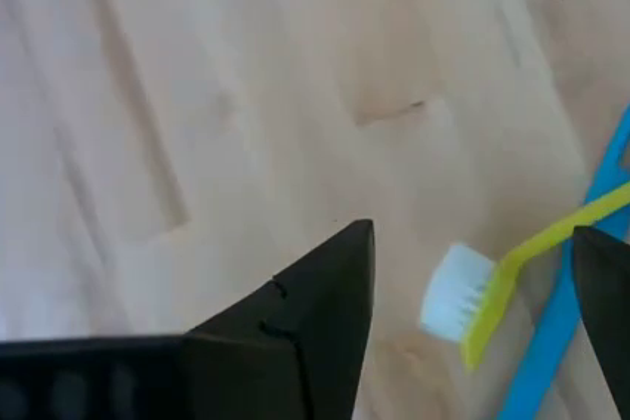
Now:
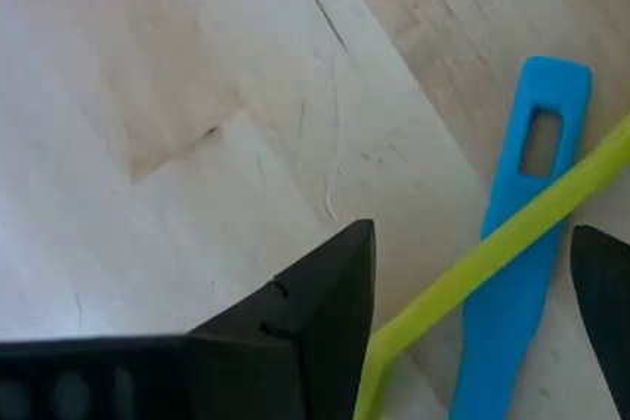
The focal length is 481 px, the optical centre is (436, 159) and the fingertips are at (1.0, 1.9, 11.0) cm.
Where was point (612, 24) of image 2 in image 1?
out of view
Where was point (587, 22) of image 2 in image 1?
out of view
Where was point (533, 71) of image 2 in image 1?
out of view
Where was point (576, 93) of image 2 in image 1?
out of view
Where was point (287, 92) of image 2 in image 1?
[475, 91]
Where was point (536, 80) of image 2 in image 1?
out of view
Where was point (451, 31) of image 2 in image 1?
[587, 73]
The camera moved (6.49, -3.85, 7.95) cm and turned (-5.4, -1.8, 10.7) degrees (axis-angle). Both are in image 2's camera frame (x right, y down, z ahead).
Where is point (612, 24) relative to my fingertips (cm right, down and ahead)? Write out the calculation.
Same point in image 1: out of view, so can't triangulate
Estimated depth ≈ 14.7 cm
Right of the camera = (x - centre x) · depth / focal length = (612 - 436) · 14.7 / 481 = 5.4 cm
Down from the camera = (y - centre y) · depth / focal length = (24 - 159) · 14.7 / 481 = -4.1 cm
From the fingertips = (right, down, depth) - fingertips = (5.4, -4.1, 14.7) - (1.0, 1.9, 11.0) = (4.4, -6.0, 3.7) cm
Between the fingers? no
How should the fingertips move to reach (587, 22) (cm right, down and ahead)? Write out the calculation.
Same point in image 1: out of view, so can't triangulate
Estimated depth ≈ 14.7 cm
Right of the camera = (x - centre x) · depth / focal length = (587 - 436) · 14.7 / 481 = 4.6 cm
Down from the camera = (y - centre y) · depth / focal length = (22 - 159) · 14.7 / 481 = -4.2 cm
From the fingertips = (right, down, depth) - fingertips = (4.6, -4.2, 14.7) - (1.0, 1.9, 11.0) = (3.6, -6.1, 3.7) cm
Between the fingers? no
